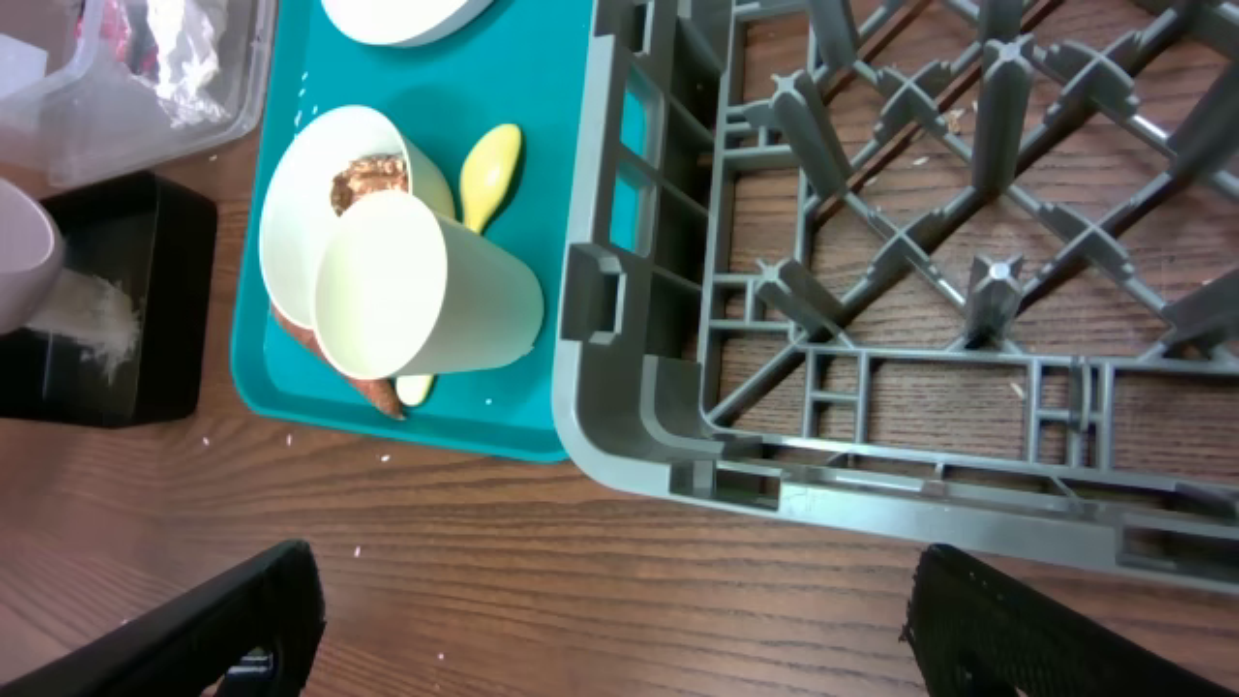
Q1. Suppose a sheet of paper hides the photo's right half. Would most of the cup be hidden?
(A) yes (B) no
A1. B

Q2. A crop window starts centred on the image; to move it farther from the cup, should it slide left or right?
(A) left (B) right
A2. B

